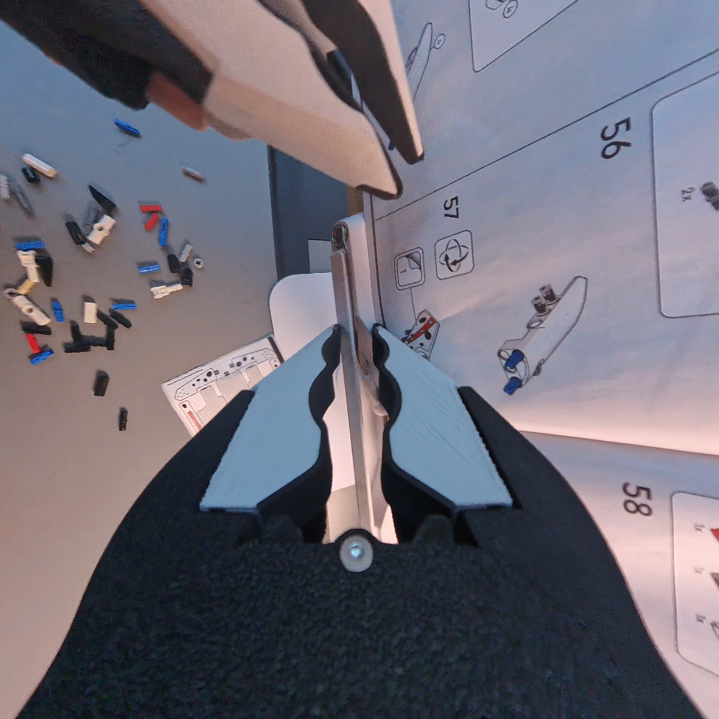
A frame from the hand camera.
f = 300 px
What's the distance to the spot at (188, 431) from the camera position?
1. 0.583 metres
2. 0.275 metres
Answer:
2
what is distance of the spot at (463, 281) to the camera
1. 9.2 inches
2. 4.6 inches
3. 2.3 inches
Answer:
2
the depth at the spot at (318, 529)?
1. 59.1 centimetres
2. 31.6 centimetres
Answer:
2
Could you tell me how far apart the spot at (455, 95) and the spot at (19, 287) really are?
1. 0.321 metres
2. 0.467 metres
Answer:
1
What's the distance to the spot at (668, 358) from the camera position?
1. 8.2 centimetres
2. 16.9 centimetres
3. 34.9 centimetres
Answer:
1
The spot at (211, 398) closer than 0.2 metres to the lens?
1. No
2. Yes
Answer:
1
